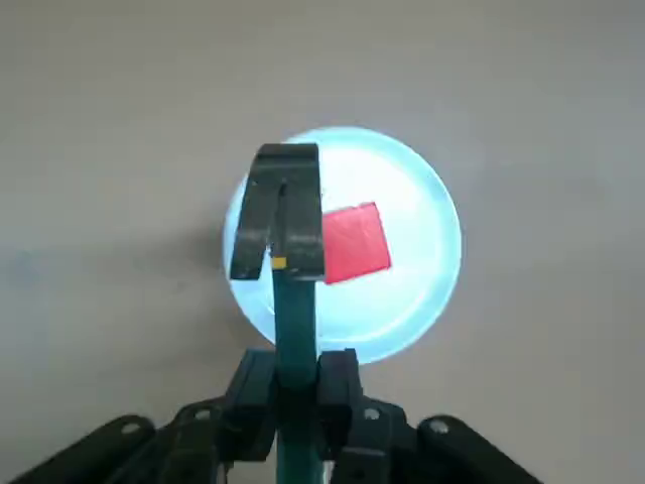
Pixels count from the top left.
Need depth of the plate at (x=423, y=202) from the camera. In centimeters, please. Round it. Digits only.
32
Tell which is farther away: point (x=177, y=456) or the hammer at (x=287, y=273).
hammer at (x=287, y=273)
For my depth test, please say which of point (x=301, y=442) and the red cube at (x=355, y=243) is the farther object.
red cube at (x=355, y=243)
If I drew a straight line from the hammer at (x=287, y=273) to point (x=20, y=156), how long would it be? In centimeters, please. Round it. Digits only.
31
what is distance of point (x=50, y=399) to the camera
In centimeters, please. Round it. Digits only.
31
Along the camera's viewing axis, how much farther is point (x=20, y=156) than point (x=375, y=459)? In centimeters, please. Round it. Digits only.
21
